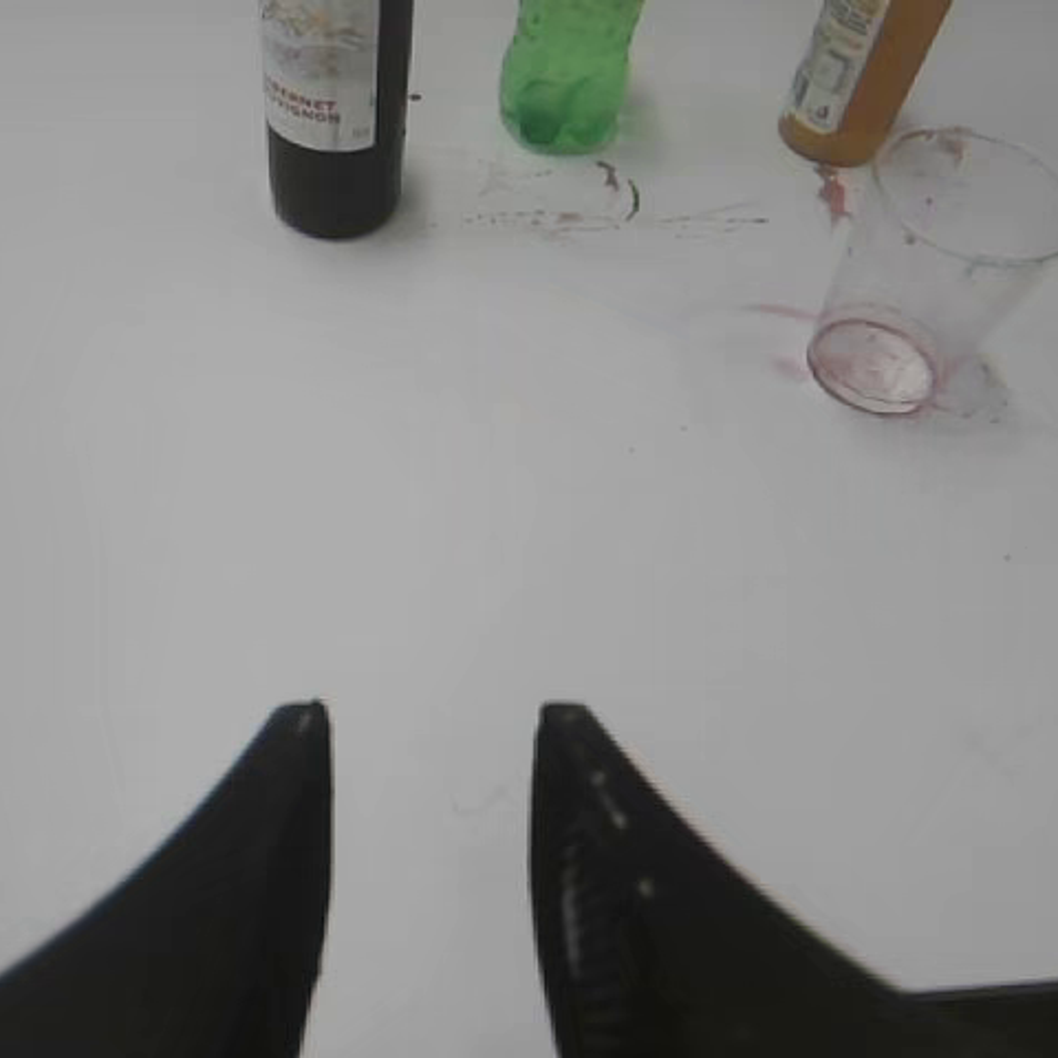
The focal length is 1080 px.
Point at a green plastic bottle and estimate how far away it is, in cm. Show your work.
Pixel: (569, 78)
Edges: (503, 58), (626, 84)
Apparent span = √((626 - 503)² + (84 - 58)²) = 126 px
True span ≈ 6.2 cm
Distance = focal length × true span / apparent span = 1080 × 6.2 / 126 = 53.1 cm
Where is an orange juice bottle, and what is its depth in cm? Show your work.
Pixel: (854, 78)
Edges: (806, 45), (908, 94)
Apparent span = √((908 - 806)² + (94 - 45)²) = 113 px
True span ≈ 5.4 cm
Distance = focal length × true span / apparent span = 1080 × 5.4 / 113 = 51.6 cm
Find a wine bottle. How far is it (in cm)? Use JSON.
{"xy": [340, 111], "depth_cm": 44.3}
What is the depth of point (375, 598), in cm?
38.3
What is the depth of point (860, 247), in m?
0.43
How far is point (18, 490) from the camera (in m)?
0.40
